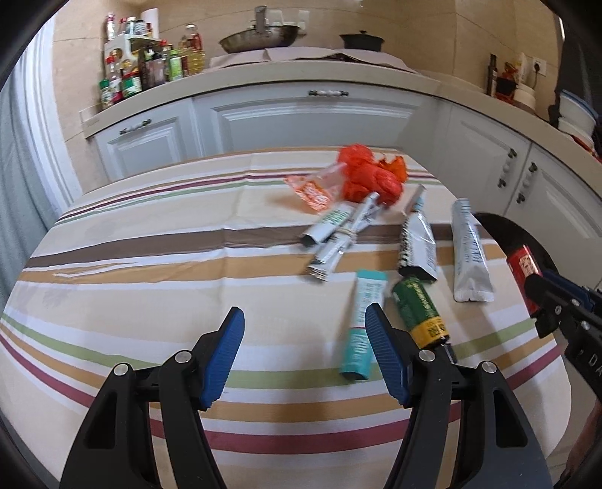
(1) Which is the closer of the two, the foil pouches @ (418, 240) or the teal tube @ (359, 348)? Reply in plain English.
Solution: That would be the teal tube.
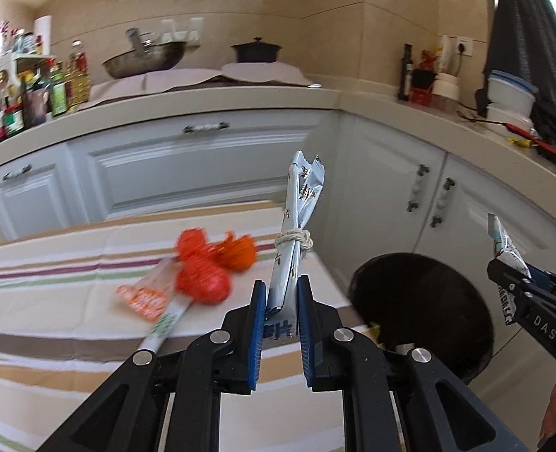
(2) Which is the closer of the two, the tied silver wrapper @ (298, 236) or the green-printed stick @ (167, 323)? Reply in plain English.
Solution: That would be the tied silver wrapper.
